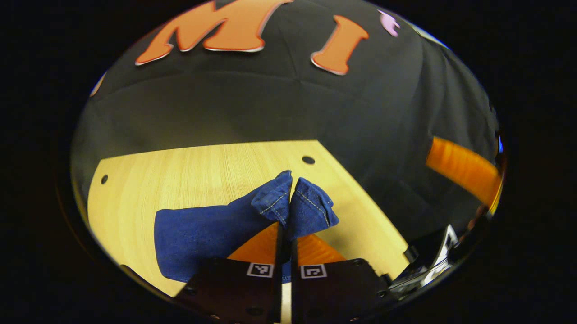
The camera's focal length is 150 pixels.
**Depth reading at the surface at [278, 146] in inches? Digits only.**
23.1

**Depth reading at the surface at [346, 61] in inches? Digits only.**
13.7

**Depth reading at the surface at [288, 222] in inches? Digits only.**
5.2

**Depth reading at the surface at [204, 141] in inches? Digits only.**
18.4

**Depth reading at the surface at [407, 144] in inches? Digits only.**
20.9

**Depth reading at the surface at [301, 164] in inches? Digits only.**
21.1

